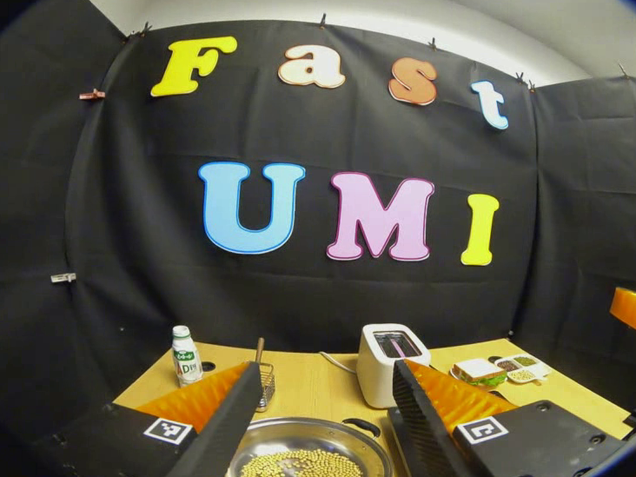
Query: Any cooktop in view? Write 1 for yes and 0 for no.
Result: 0
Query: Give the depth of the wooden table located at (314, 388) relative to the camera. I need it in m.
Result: Around 0.601m.
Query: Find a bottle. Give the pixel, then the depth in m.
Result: (185, 355), 0.503m
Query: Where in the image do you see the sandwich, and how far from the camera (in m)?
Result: (480, 371), 0.534m
